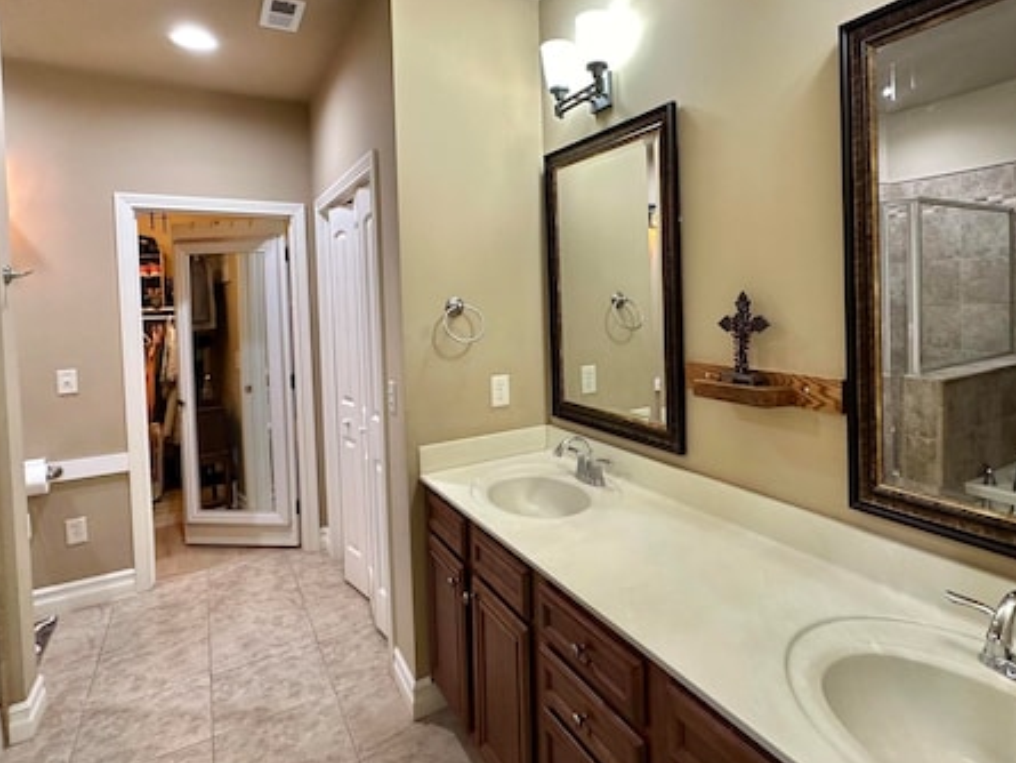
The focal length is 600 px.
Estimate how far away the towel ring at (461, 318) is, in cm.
227.5
